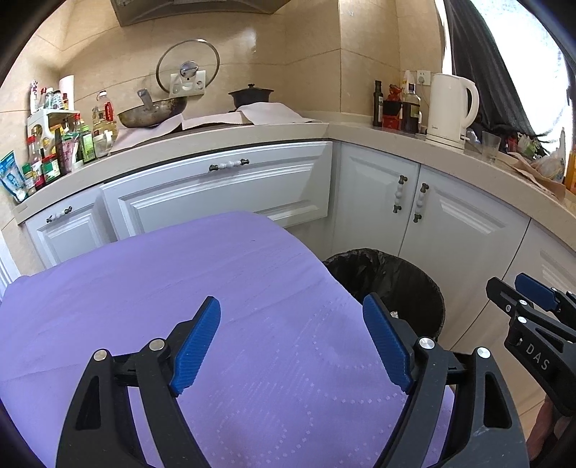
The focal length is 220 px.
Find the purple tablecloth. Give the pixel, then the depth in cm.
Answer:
(180, 281), 28.8 cm

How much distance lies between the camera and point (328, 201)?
2.824ft

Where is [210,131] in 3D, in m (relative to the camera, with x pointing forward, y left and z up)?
(0.546, 0.230, 0.316)

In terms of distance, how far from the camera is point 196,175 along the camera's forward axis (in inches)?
22.00

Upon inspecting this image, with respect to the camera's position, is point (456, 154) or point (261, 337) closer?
point (261, 337)

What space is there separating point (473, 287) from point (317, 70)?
107.0 centimetres

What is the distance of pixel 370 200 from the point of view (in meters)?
0.71

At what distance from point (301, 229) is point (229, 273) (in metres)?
0.64

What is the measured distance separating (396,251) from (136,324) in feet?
2.32

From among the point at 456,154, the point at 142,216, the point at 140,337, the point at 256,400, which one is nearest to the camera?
the point at 256,400

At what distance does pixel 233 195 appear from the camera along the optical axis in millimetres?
651

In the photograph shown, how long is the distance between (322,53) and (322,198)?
0.71 metres

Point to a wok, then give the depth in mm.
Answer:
(151, 112), 557 mm

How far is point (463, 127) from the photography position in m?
0.48

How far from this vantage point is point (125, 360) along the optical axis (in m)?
0.06

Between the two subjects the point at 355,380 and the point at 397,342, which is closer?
the point at 397,342

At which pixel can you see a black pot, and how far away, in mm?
(250, 95), 764 mm

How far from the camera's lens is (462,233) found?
0.44 metres

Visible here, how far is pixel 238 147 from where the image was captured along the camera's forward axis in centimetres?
61.4

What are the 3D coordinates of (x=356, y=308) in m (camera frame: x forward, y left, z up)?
(0.247, -0.078, -0.079)
